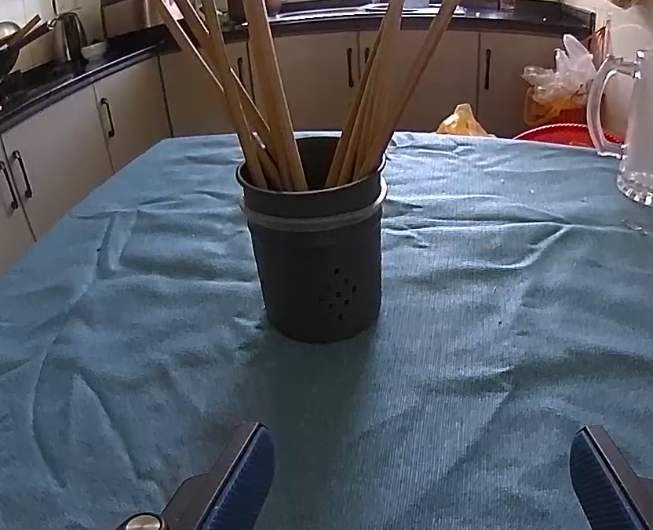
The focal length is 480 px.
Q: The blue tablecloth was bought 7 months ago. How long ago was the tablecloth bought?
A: 7 months ago
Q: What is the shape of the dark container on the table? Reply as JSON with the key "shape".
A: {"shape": "cylinder"}
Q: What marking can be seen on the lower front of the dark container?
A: It has a cluster of small dark holes or dots.
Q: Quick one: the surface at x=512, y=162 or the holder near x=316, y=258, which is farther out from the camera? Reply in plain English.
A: As for the holder near x=316, y=258 and the surface at x=512, y=162, the farther away is the surface at x=512, y=162.
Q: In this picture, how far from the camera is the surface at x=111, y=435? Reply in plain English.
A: The estimated depth of the surface at x=111, y=435 from the camera is 244 millimetres.
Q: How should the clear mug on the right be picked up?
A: Hold it firmly by its handle and keep it upright, without knocking it against anything.
